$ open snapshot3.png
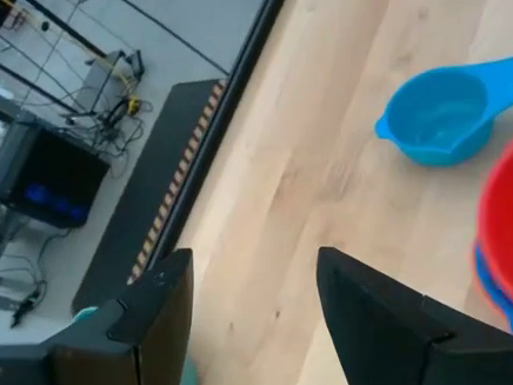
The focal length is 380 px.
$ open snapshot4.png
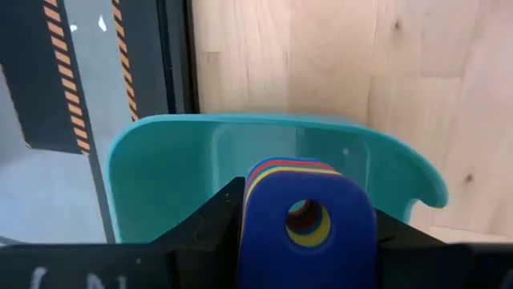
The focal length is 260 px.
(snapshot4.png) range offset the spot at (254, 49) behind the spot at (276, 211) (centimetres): 11
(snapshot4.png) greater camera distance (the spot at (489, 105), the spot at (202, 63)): spot at (202, 63)
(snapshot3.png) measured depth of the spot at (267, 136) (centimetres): 45
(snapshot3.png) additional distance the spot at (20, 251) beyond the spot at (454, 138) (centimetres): 245
